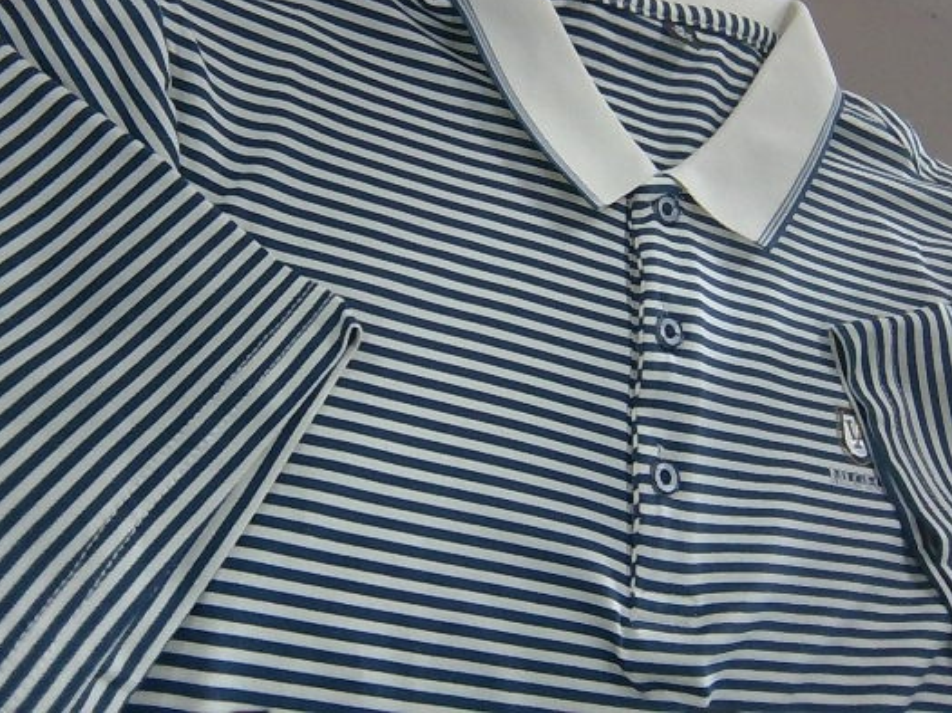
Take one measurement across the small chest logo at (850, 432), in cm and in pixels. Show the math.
Real size ≈ 2.1 cm
Edge pixels: (842, 408), (860, 461)
Size in the image = √((860 − 842)² + (461 − 408)²) = 56 px
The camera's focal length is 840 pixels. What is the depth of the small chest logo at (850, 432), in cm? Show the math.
Depth = focal length × real size / size in the image = 840 × 2.1 / 56 = 31.5 cm
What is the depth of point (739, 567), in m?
0.280
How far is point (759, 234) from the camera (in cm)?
31.7
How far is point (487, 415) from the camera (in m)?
0.265
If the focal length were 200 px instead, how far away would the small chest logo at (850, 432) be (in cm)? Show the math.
Depth = focal length × real size / size in the image = 200 × 2.1 / 56 = 7.5 cm
